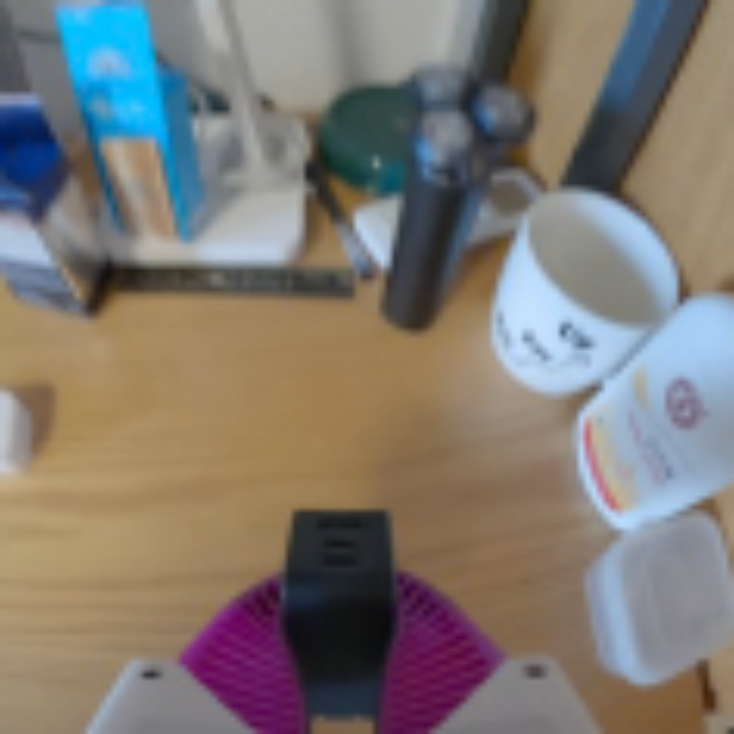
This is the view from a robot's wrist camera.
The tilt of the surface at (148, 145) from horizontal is 89 degrees.
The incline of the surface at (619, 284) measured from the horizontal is 18 degrees.
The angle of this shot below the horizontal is 60 degrees.
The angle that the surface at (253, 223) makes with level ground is 6 degrees.
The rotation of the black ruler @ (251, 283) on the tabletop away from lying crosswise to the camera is 3 degrees.
